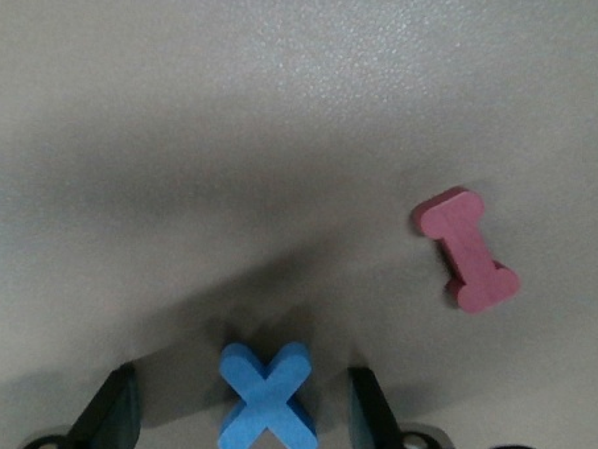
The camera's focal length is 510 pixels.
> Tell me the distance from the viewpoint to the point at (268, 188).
About 13.9 cm
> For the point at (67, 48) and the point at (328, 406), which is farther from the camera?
The point at (328, 406)
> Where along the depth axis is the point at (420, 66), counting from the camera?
About 13.3 cm
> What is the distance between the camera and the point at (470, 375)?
About 15.2 cm
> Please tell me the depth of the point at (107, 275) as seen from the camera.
About 14.3 cm
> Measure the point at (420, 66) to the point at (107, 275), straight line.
About 10.3 cm
